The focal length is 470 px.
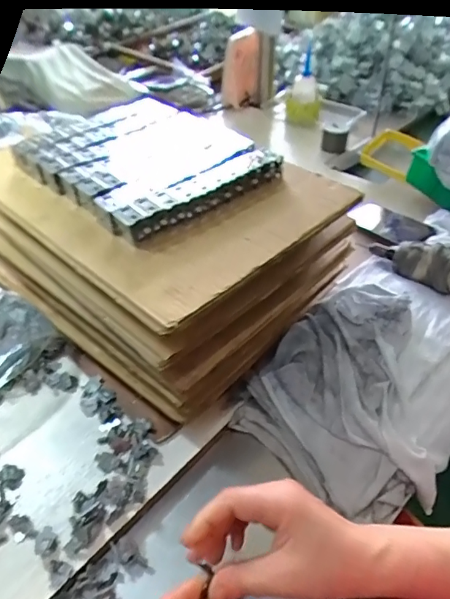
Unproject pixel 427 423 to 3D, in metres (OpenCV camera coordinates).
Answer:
(0.225, 0.138, 0.518)

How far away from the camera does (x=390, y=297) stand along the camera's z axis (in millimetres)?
582

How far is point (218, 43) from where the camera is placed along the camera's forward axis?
4.480 ft

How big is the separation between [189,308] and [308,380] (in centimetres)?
20.0

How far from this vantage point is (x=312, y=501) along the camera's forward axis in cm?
34.4

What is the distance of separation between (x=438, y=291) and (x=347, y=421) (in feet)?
0.84

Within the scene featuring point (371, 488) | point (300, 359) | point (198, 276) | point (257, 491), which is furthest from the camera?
point (300, 359)

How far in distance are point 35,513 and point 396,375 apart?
0.42 meters

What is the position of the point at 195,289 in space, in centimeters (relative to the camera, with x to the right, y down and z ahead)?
(-2.7, -0.9, 43.0)

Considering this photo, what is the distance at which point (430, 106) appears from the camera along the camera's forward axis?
134.8 centimetres

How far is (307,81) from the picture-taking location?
3.650ft

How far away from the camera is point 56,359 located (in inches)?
24.26

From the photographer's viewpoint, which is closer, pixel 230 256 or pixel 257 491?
pixel 257 491

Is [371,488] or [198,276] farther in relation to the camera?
[371,488]

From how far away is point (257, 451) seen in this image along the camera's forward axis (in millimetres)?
555

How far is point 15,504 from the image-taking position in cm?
49.1

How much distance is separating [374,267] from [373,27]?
83.1 centimetres

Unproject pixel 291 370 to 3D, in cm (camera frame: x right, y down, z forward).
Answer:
(7.9, 8.4, 55.1)

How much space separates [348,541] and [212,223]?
32.8cm

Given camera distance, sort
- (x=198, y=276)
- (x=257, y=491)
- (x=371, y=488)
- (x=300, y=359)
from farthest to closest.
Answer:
1. (x=300, y=359)
2. (x=371, y=488)
3. (x=198, y=276)
4. (x=257, y=491)

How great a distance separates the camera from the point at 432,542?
13.69 inches

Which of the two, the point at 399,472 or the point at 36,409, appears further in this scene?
the point at 36,409

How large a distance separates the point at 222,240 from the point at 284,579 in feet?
1.00
